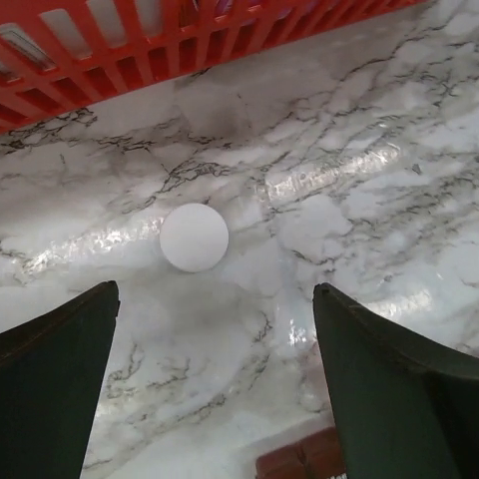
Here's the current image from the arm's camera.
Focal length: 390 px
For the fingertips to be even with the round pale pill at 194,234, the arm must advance 7.1 cm.
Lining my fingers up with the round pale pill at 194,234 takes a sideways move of 1.5 cm to the left.
